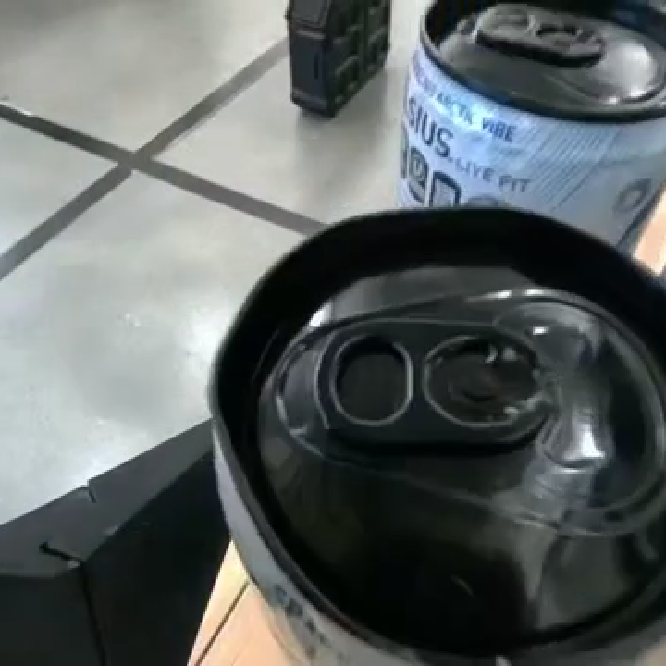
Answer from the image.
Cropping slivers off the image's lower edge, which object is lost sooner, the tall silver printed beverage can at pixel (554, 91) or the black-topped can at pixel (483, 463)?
the black-topped can
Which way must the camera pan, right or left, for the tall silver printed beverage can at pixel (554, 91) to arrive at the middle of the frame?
right
